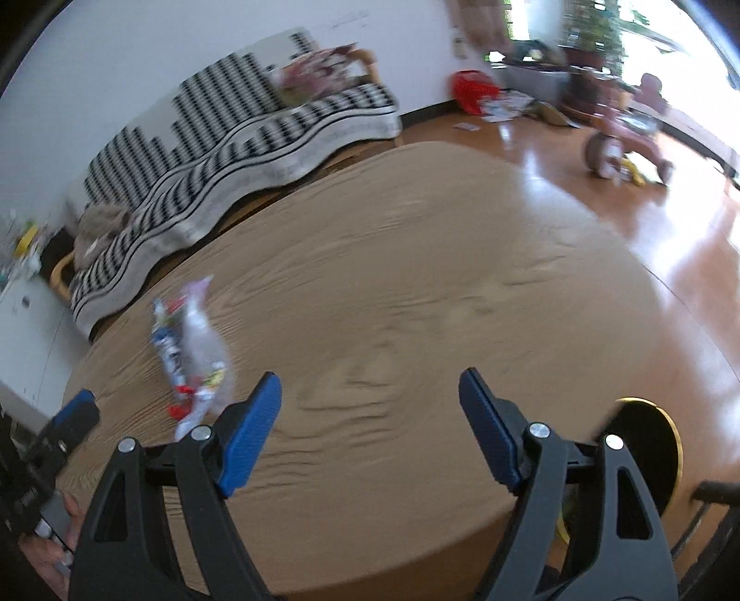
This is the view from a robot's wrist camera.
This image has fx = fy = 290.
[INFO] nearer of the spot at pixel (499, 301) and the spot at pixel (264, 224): the spot at pixel (499, 301)
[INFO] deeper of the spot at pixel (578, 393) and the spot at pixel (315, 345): the spot at pixel (315, 345)
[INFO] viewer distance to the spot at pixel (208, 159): 86.2 centimeters
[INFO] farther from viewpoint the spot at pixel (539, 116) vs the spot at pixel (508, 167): the spot at pixel (539, 116)
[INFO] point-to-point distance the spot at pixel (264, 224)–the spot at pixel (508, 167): 40.4 centimeters
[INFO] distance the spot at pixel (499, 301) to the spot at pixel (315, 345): 17.6 centimeters
